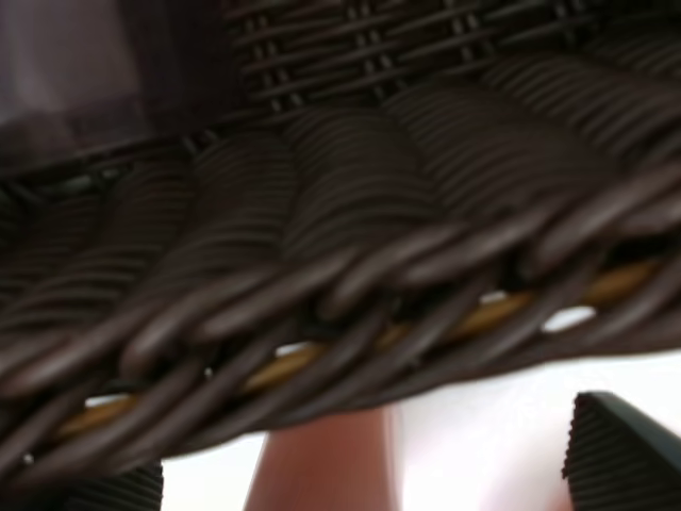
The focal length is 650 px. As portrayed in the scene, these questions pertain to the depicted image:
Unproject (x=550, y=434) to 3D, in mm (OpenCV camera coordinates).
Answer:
(63, 53, 192)

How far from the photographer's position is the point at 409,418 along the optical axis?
0.640 feet

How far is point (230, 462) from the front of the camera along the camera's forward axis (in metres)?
0.205

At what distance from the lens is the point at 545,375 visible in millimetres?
187

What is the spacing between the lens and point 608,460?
0.335 feet

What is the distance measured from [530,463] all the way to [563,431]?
0.046ft

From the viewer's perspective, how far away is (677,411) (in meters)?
0.186

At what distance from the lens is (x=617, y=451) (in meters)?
0.100

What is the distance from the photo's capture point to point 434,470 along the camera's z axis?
0.198m

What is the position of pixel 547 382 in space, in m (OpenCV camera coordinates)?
(0.060, 0.037, 0.188)

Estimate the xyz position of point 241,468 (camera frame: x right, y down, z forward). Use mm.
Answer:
(-30, 67, 205)

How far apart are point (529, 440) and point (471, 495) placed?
0.025 m

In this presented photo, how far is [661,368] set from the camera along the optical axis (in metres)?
0.183

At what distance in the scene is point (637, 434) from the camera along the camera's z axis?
3.73 inches

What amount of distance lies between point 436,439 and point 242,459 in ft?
0.200
